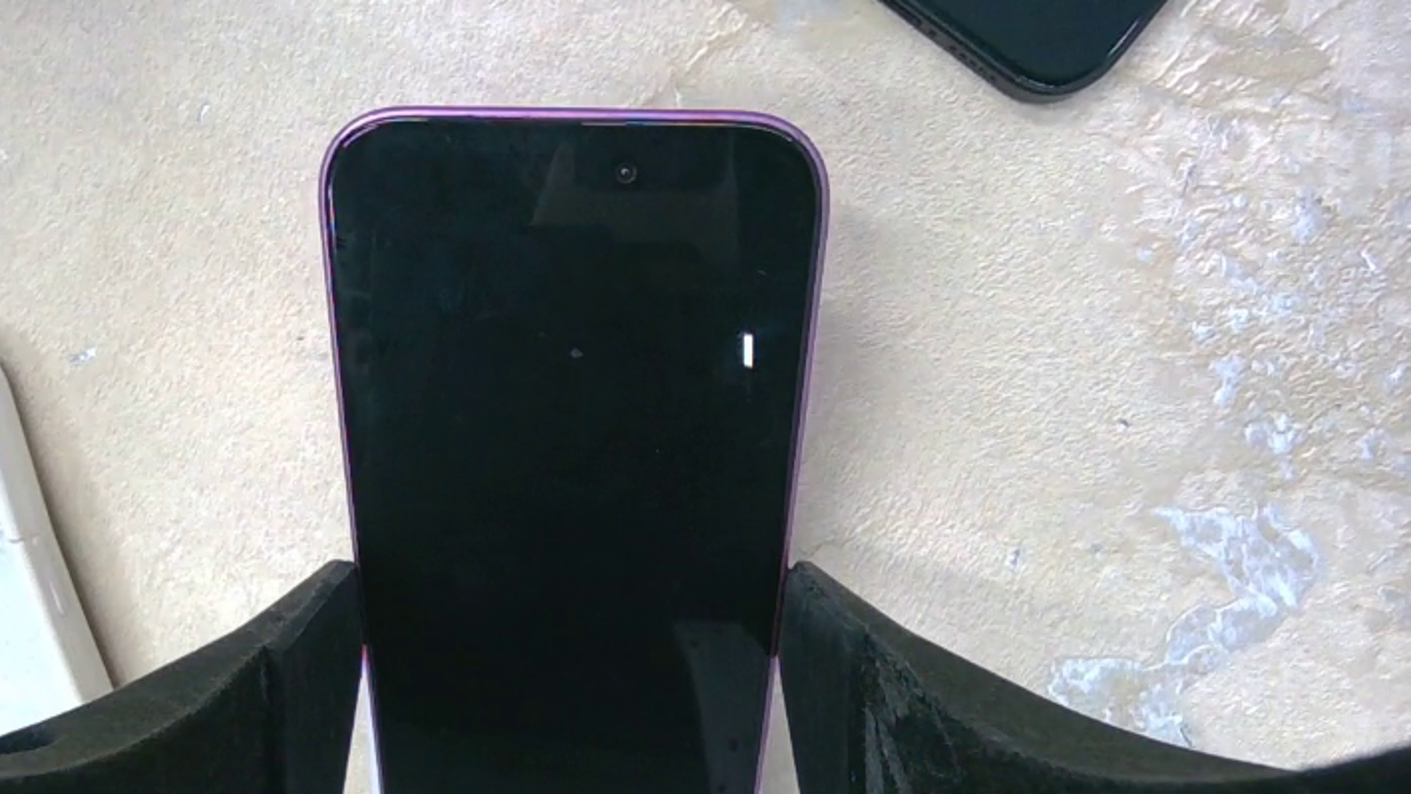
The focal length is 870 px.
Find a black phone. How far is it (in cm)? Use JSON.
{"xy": [576, 249], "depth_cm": 12.1}
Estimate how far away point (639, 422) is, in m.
0.129
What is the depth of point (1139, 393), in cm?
16.3
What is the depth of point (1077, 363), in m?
0.163
